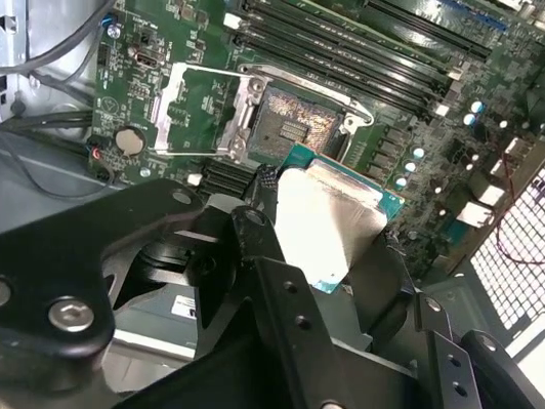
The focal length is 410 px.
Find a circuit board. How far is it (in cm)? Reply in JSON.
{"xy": [405, 89], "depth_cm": 28.1}
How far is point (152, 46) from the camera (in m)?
0.270
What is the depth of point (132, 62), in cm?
27.6
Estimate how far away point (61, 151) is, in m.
0.330
